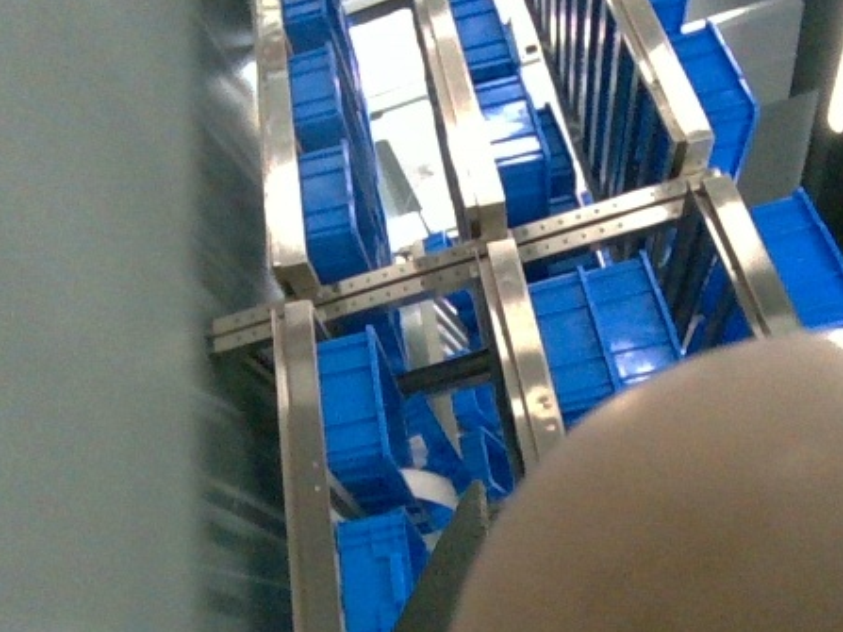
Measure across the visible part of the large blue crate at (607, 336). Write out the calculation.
True size ≈ 30.6 cm
Opposite edges: (548, 356), (670, 317)
Size in the image = √((670 - 548)² + (356 - 317)²) = 128 px
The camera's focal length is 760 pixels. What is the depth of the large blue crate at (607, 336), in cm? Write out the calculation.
Depth = focal length × true size / size in the image = 760 × 30.6 / 128 = 181.7 cm
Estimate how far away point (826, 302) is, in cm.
173.8
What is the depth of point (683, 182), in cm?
203.0
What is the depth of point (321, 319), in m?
2.05
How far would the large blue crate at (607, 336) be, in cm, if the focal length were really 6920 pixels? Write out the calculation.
Depth = focal length × true size / size in the image = 6920 × 30.6 / 128 = 1654.3 cm
